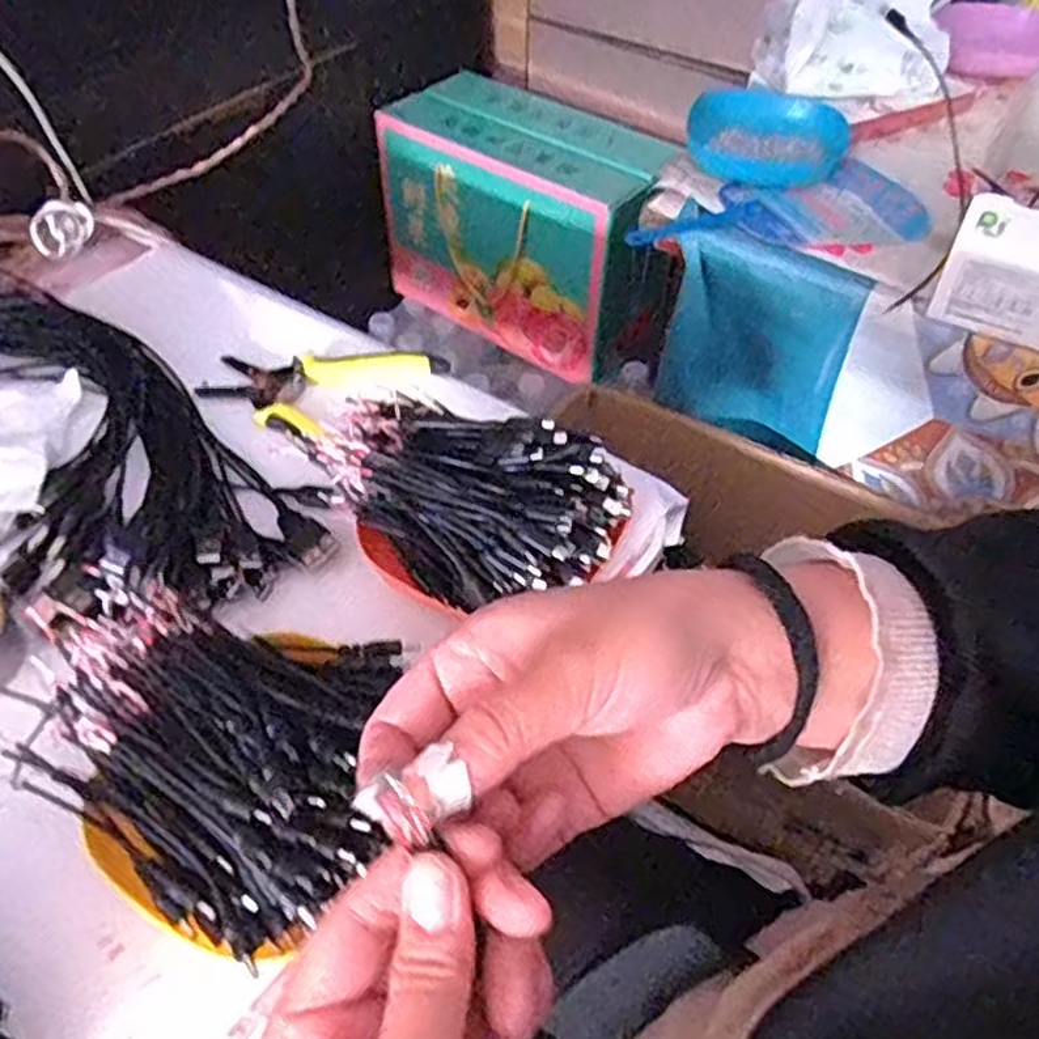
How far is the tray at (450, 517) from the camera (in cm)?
47.9
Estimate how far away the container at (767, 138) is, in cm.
78.2
